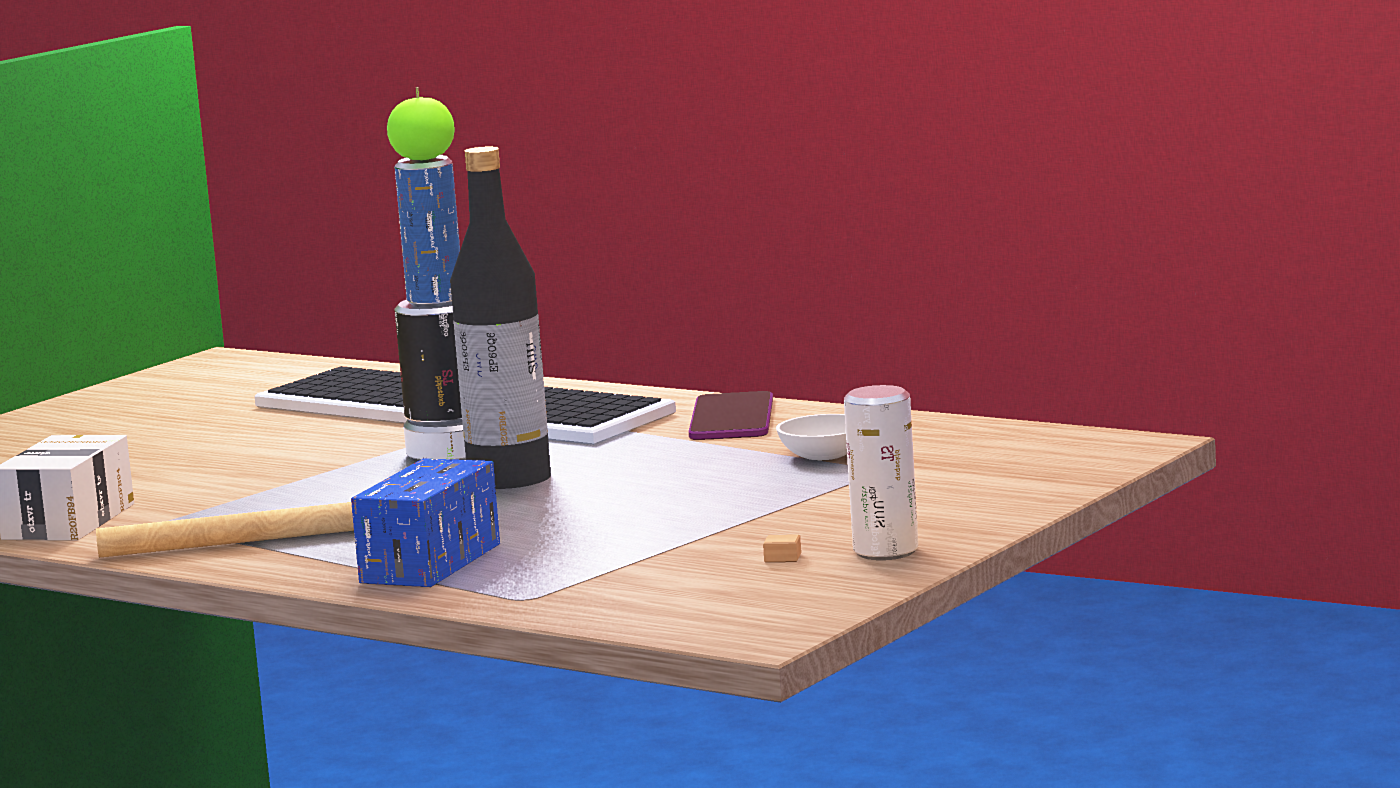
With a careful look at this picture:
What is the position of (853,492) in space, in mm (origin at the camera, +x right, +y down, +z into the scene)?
(123, 79, 2671)

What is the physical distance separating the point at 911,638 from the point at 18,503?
7.724 ft

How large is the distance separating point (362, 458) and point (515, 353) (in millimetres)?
253

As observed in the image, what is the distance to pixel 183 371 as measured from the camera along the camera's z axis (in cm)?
356.3

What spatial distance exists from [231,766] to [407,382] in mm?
831

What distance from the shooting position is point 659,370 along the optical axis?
18.565 ft

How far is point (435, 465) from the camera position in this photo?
2778 millimetres

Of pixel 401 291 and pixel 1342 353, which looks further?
pixel 401 291

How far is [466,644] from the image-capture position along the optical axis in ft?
8.521

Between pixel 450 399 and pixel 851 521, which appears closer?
pixel 851 521

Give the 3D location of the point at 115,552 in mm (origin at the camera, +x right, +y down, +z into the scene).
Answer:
(-498, 135, 2834)

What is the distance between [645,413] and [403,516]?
1.749 ft

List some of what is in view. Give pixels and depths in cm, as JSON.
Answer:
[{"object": "box", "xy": [64, 487], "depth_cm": 289.9}, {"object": "bowl", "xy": [815, 436], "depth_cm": 296.8}]

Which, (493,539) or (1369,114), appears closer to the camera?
(493,539)

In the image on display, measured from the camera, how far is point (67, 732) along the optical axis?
3.532 m

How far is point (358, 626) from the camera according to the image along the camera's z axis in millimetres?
2660

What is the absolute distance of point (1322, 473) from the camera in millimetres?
5050

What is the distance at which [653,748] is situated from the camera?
4.654 meters
